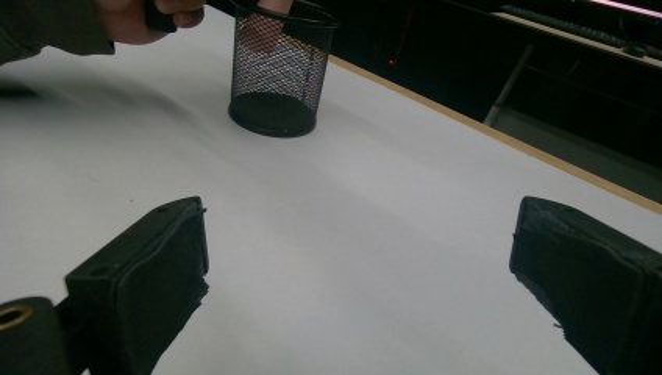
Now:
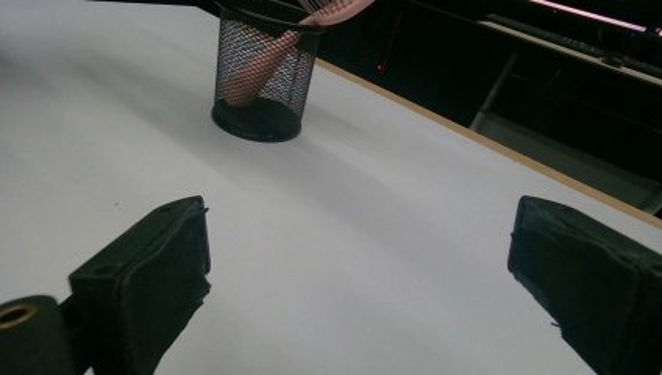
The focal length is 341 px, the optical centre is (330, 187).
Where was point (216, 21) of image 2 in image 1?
[231, 20]
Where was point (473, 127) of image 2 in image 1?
[487, 121]
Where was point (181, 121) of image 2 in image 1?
[198, 117]
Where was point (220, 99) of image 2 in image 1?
[237, 95]
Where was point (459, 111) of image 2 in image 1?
[473, 105]
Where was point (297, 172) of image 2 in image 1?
[311, 167]
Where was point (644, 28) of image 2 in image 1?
out of view
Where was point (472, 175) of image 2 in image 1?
[486, 169]
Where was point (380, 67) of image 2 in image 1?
[392, 62]
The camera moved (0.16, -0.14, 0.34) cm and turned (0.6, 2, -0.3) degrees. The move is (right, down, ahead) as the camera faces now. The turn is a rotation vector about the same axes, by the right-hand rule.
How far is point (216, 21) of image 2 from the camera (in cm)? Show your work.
In image 1: (231, 20)
Lens distortion: small
Without the rotation = (231, 20) rotated by (-0.6, -2, 0.3) degrees = (219, 22)
Disparity in x = 219 - 216 = 3 px, too small to triangulate
Depth by eye: about 58.9 cm
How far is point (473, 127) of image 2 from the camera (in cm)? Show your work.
In image 1: (487, 121)
Lens distortion: small
Without the rotation = (487, 121) rotated by (-0.6, -2, 0.3) degrees = (473, 126)
Disparity in y = 126 - 127 = -1 px, too small to triangulate
Depth by eye: about 163.3 cm
